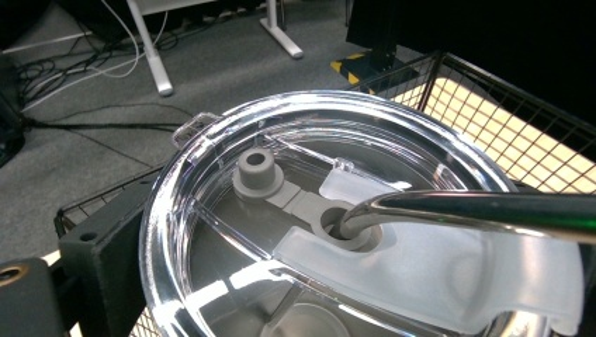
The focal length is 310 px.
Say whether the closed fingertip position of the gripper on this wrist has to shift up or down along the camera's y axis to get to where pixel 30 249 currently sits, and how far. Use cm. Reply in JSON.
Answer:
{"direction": "down", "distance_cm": 25.9}

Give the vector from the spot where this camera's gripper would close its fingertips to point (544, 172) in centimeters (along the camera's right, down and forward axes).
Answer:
(31.4, -0.3, 28.4)

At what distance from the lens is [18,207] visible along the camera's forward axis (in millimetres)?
1102

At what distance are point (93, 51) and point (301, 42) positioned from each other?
4.039 feet

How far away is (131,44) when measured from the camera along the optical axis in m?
1.820

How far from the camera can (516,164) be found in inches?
15.84

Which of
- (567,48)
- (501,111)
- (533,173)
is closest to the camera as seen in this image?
(533,173)

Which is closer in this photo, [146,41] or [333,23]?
[146,41]

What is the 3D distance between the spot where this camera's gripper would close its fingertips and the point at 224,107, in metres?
1.432

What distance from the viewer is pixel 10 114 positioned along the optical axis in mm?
1264

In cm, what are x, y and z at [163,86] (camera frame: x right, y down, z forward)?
(-66.8, -41.0, 151.0)

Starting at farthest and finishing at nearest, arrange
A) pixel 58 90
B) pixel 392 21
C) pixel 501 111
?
pixel 58 90 → pixel 392 21 → pixel 501 111

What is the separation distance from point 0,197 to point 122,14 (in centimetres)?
113.0

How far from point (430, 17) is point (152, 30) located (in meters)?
1.519

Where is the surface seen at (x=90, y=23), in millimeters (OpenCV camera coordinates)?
(-1178, -828, 1717)

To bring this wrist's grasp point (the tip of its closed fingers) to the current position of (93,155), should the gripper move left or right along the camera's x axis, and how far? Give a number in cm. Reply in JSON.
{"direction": "left", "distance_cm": 86.3}

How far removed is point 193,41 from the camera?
1852 millimetres

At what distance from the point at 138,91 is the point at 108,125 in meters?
0.257

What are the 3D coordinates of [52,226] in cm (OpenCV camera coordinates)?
(-85.6, 20.2, 105.5)

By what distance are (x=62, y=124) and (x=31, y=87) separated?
404 millimetres

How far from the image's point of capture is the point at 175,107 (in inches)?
57.61

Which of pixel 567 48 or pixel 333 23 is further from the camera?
pixel 333 23

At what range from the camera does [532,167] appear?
389 millimetres

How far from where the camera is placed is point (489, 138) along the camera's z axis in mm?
441

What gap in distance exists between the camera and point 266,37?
6.169 ft

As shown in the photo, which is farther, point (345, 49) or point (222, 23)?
point (222, 23)

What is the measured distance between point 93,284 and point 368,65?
1.717m
